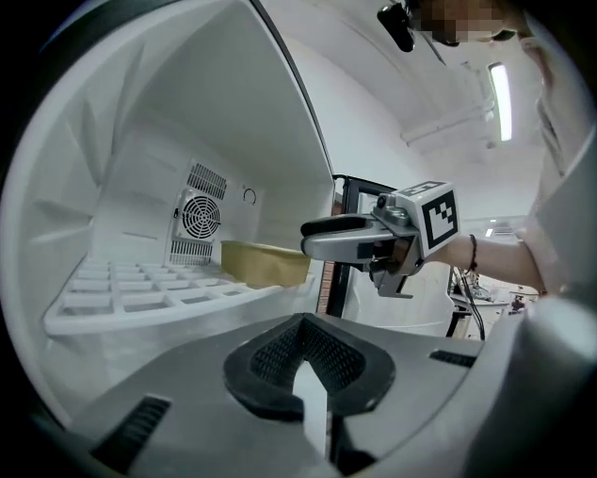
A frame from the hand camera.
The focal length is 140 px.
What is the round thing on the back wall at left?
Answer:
It is a fan behind a vented grille.
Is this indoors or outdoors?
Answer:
Indoors
How much distance separates the camera from the container located at (266, 263)? I need it in centimetres. No need to be exact. Format: JSON
Answer:
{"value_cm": 16}
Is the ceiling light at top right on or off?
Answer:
Switched on
Less than 8.3 centimetres between the lens and pixel (308, 249)? Format: JSON
Answer:
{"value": false}
